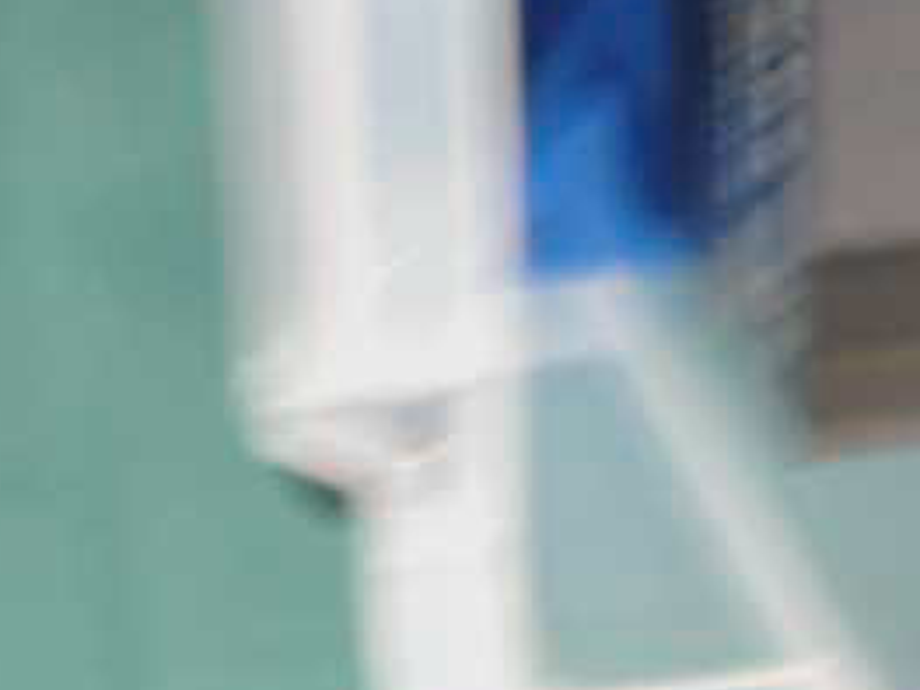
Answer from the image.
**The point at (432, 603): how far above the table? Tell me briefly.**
It's 164 millimeters up.

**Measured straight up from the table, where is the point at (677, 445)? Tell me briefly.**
Its height is 87 millimeters.

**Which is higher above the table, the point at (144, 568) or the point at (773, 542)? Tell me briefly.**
The point at (773, 542) is higher.

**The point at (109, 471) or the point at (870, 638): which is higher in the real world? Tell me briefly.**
It's the point at (870, 638).

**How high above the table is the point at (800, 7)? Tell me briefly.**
It's 120 millimeters up.

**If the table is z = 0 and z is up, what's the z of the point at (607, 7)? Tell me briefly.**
It's 38 millimeters up.

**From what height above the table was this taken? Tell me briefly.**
It's 380 millimeters up.

